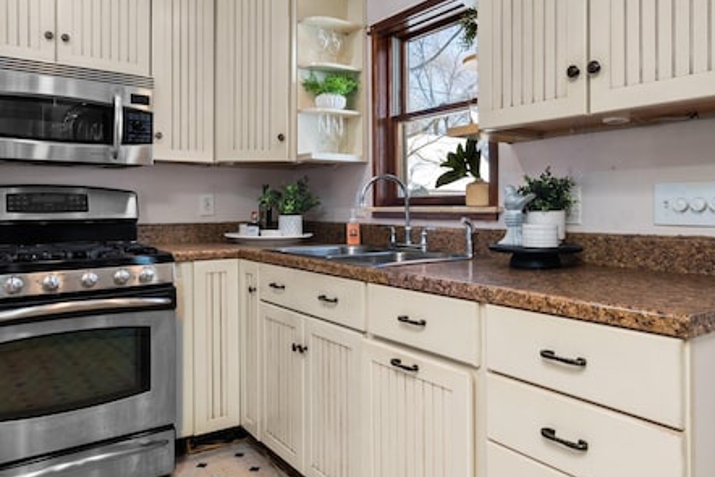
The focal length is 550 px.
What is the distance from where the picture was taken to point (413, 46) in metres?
2.64

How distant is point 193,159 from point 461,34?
1428 mm

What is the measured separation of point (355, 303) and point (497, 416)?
606 millimetres

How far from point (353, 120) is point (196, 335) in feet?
4.20

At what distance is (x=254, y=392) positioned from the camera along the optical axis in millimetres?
2424

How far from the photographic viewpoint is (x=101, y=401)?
2143 millimetres

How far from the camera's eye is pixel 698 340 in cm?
94

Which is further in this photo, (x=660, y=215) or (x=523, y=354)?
(x=660, y=215)

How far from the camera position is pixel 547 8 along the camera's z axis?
4.72 feet

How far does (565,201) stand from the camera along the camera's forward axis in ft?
5.70

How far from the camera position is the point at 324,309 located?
6.24ft

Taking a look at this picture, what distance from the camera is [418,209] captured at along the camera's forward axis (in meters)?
2.43

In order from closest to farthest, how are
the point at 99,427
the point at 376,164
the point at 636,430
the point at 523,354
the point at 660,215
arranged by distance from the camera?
the point at 636,430
the point at 523,354
the point at 660,215
the point at 99,427
the point at 376,164

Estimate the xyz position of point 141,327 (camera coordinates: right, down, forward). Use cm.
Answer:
(-84, 34, 222)

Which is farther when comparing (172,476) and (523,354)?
(172,476)

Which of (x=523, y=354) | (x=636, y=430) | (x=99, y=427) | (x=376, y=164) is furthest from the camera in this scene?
(x=376, y=164)

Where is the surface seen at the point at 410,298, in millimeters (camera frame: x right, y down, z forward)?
(145, 162, 1521)

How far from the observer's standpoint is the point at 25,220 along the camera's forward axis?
2481 millimetres

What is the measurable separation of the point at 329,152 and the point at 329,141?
0.06 m

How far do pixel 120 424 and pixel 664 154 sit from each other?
2103 millimetres

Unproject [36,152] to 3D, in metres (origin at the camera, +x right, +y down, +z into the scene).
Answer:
(-1.31, -0.35, 2.30)

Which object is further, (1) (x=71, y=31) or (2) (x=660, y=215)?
(1) (x=71, y=31)

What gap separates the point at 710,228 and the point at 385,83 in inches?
66.4
